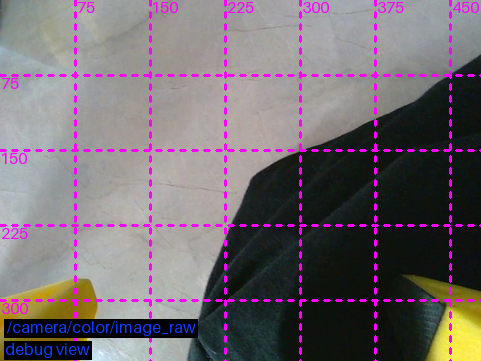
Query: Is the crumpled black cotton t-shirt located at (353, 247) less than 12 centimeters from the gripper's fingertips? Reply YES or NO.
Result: YES
